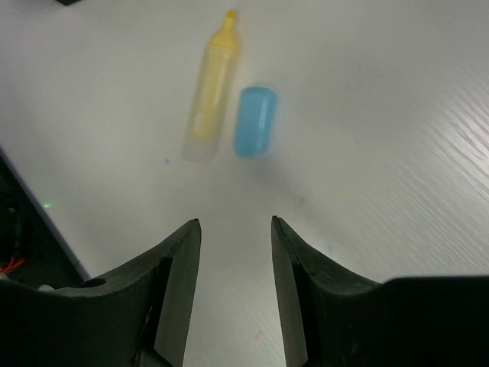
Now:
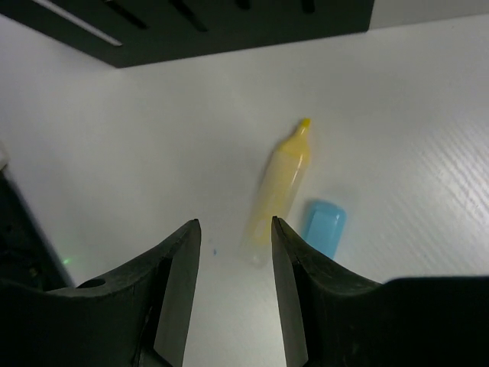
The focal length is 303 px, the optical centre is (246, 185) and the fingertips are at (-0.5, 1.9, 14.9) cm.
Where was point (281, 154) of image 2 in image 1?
[211, 46]
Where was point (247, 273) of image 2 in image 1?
[192, 171]
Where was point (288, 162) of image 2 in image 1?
[218, 52]
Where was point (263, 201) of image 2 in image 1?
[199, 96]
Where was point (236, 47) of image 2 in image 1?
out of view
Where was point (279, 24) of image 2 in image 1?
out of view
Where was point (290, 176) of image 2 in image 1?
[221, 66]
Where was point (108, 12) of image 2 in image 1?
out of view
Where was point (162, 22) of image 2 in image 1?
out of view
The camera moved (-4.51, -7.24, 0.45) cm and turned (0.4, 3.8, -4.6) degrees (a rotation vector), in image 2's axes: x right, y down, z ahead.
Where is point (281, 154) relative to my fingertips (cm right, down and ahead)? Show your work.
Match in image 1: (211, 46)
Lens distortion: small
Without the rotation = (211, 46) rotated by (-0.4, -3.8, 4.6) degrees = (202, 44)
Disparity in y = 44 - 154 = -110 px
Pixels from centre = 44 - 185 = -141 px
Depth = (focal length * move down - pixels from centre * move ahead) / disparity = (303 * (-7.24) - (-141) * 0.45) / (-110) = (-2193.72 - (-63.45)) / (-110) = -2130.27 / (-110) = 19.4 cm
Right of the camera = (x - centre x) * depth / focal length = (281 - 246) * 19.4 / 303 = 2.2 cm
Down from the camera = (y - centre y) * depth / focal length = (154 - 185) * 19.4 / 303 = -2.0 cm
From the fingertips = (right, down, depth) - fingertips = (2.2, -2.0, 19.4) - (-0.5, 1.9, 14.9) = (2.7, -3.9, 4.5) cm
Would closing now pinch that exact spot? no
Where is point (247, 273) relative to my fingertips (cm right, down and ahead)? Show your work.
Match in image 1: (192, 171)
Lens distortion: small
Without the rotation = (192, 171) rotated by (-0.4, -3.8, 4.6) degrees = (172, 168)
Disparity in y = 168 - 273 = -105 px
Pixels from centre = 168 - 185 = -17 px
Depth = (focal length * move down - pixels from centre * move ahead) / disparity = (303 * (-7.24) - (-17) * 0.45) / (-105) = (-2193.72 - (-7.65)) / (-105) = -2186.07 / (-105) = 20.8 cm
Right of the camera = (x - centre x) * depth / focal length = (247 - 246) * 20.8 / 303 = 0.1 cm
Down from the camera = (y - centre y) * depth / focal length = (273 - 185) * 20.8 / 303 = 6.0 cm
From the fingertips = (right, down, depth) - fingertips = (0.1, 6.0, 20.8) - (-0.5, 1.9, 14.9) = (0.6, 4.1, 5.9) cm
Would closing now pinch that exact spot? no
